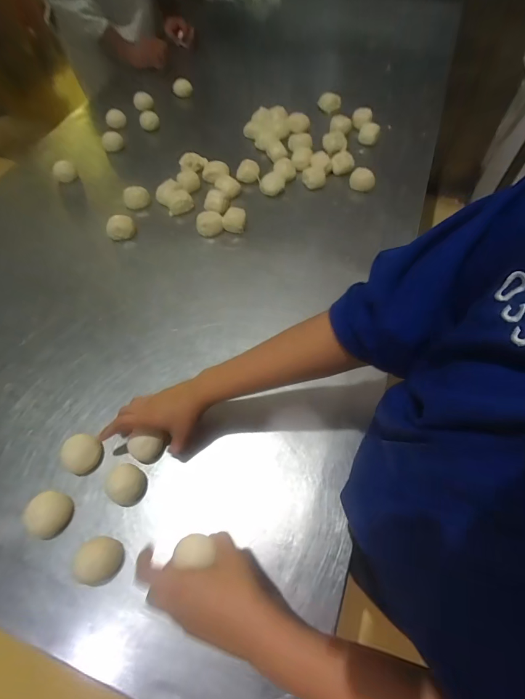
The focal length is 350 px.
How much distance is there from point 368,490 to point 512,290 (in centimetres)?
20.0

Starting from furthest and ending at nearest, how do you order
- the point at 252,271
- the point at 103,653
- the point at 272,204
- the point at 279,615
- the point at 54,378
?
1. the point at 272,204
2. the point at 252,271
3. the point at 54,378
4. the point at 103,653
5. the point at 279,615

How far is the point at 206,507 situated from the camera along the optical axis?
502mm

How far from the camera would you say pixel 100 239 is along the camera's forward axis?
0.82 meters

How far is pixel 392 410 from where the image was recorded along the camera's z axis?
309 millimetres

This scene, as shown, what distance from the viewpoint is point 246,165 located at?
0.88m

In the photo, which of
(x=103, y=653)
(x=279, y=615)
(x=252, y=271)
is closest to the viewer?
(x=279, y=615)

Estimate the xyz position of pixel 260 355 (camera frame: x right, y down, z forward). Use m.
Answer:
(-0.002, 0.007, 0.433)

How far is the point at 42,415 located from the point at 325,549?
0.49 metres

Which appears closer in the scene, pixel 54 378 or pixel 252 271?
pixel 54 378

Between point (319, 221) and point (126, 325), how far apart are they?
484 millimetres

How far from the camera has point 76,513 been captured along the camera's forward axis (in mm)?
509

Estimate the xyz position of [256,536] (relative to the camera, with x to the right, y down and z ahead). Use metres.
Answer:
(-0.009, 0.257, 0.479)

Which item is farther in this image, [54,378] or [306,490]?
[54,378]

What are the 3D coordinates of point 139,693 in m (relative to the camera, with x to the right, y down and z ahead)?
(-0.142, 0.399, 0.404)

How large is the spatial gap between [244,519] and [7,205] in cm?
89.0

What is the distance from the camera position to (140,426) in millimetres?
503

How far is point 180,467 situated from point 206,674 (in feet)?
0.80

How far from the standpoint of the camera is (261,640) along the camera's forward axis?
0.961ft

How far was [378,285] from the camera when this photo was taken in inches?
13.25

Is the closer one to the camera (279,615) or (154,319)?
(279,615)

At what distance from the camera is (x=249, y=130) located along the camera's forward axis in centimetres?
100.2

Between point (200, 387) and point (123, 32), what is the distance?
153.7cm
